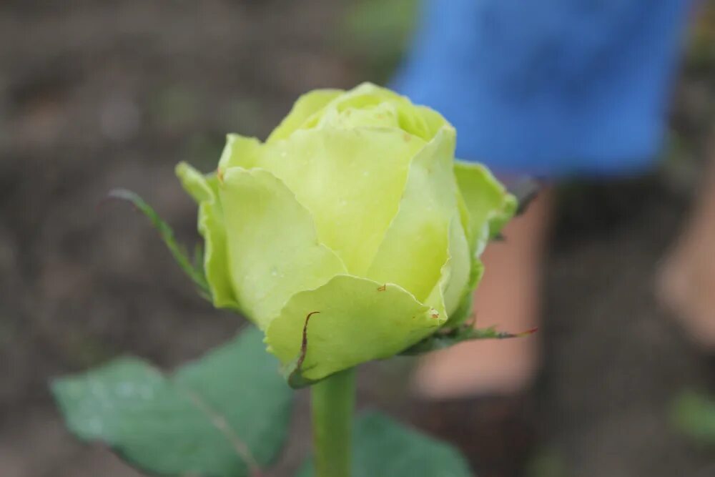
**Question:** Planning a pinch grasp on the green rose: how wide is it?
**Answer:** 6.0 centimetres.

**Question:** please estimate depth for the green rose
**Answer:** 25.3 centimetres.

